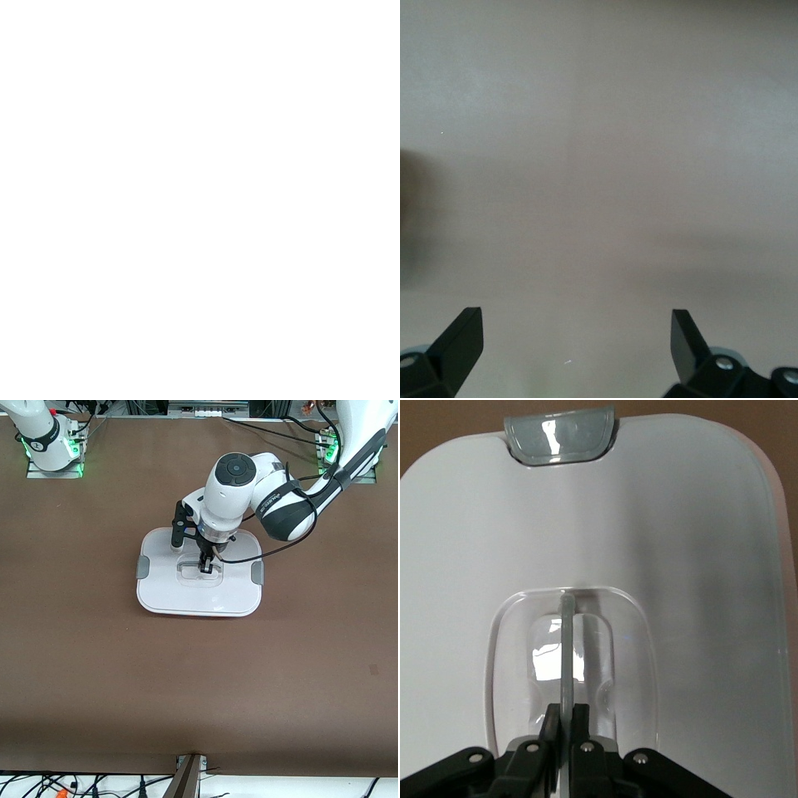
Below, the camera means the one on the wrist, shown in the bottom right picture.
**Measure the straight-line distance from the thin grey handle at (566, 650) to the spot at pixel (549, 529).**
11.5 cm

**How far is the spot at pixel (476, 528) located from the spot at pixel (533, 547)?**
5.2 cm

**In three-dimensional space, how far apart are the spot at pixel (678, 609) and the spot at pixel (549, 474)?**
15.2 cm

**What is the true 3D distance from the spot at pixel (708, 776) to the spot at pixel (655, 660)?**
8.8 cm

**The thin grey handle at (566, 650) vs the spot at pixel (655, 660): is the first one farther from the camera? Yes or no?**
No

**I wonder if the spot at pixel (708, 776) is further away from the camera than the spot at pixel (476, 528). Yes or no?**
No

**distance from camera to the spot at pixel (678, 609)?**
24.8 cm

